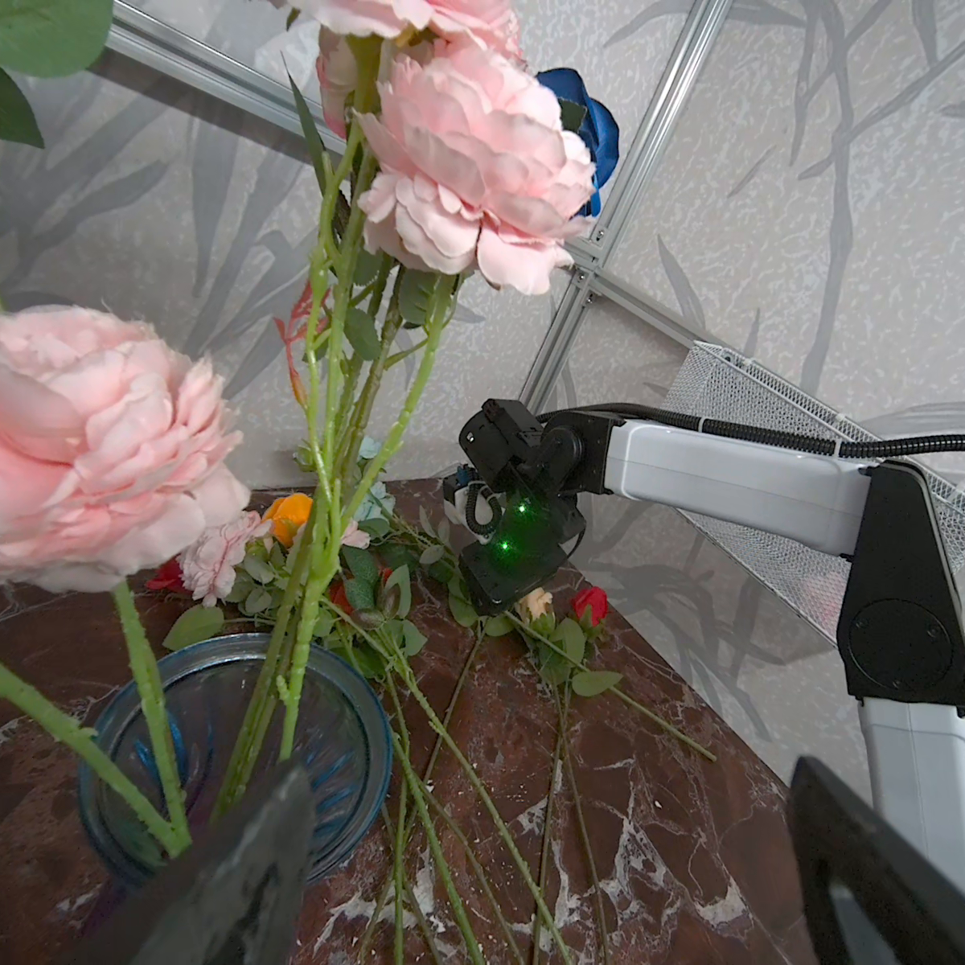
- I'm trying to aim at the frilly pink bloom at [49, 444] — tell me the sideways and up/down shift.
A: right by 11.1cm / up by 4.0cm B: right by 11.1cm / down by 4.0cm C: left by 11.1cm / up by 4.0cm D: left by 11.1cm / down by 4.0cm
- C
- With 70cm more along my pointing direction, would I still be short of the pink flower at [210, 560]?
A: No B: Yes
- A
- How far do the arm's fingertips sit from the vase?
A: 18.7cm B: 31.1cm
- A
- What distance along the pointing axis separates the jaws from the frilly pink bloom at [49, 444]?
A: 2.9cm B: 5.3cm
- B
- What is the lateral distance, with direction, from the gripper tips to the pink flower at [210, 560]?
A: right by 27.1cm B: left by 27.1cm
- B
